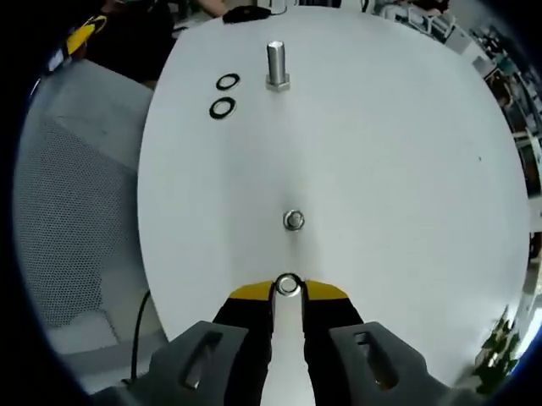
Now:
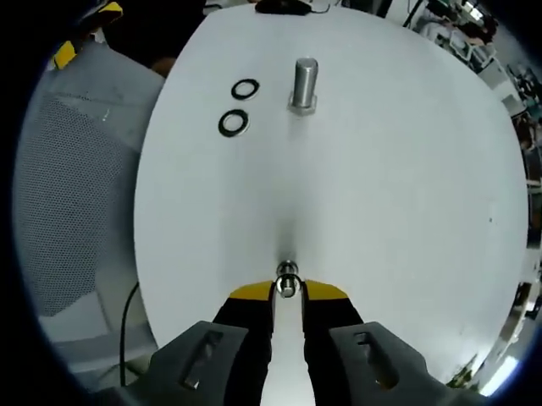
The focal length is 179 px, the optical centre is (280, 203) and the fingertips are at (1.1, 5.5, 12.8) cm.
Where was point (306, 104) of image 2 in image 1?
[281, 80]
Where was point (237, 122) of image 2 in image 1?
[225, 107]
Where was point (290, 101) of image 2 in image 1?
[268, 81]
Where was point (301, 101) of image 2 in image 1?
[276, 78]
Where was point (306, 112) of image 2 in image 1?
[282, 88]
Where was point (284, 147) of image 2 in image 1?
[268, 121]
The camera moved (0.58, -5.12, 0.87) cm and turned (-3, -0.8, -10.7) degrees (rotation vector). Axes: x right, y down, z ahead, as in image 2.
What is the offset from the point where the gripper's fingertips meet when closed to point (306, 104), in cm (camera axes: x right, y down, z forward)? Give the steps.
Same point in image 1: (281, 80)
Lens distortion: too large to triangulate
Depth: about 16.1 cm
Right of the camera: about 2.7 cm
Down from the camera: about -10.1 cm
Offset = (right, down, depth) - fingertips = (2.7, -10.1, 16.1) - (1.1, 5.5, 12.8) = (1.6, -15.6, 3.3) cm
Is that point where the fingertips would close? no
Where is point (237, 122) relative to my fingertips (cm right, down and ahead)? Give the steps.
Same point in image 1: (225, 107)
Lens distortion: too large to triangulate
Depth: about 17.8 cm
Right of the camera: about -4.7 cm
Down from the camera: about -8.9 cm
Offset = (right, down, depth) - fingertips = (-4.7, -8.9, 17.8) - (1.1, 5.5, 12.8) = (-5.8, -14.4, 5.0) cm
Is that point where the fingertips would close? no
